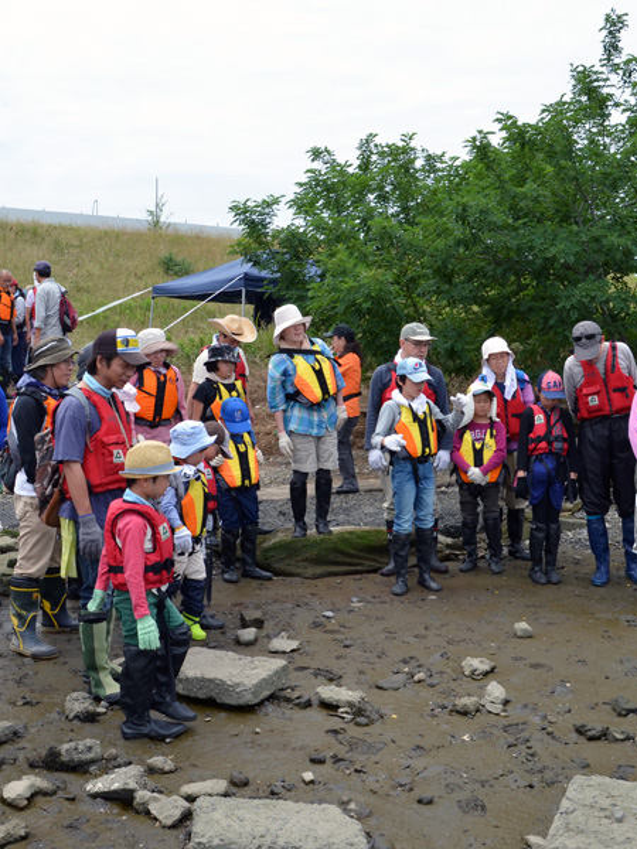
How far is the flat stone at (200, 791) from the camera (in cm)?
425.4
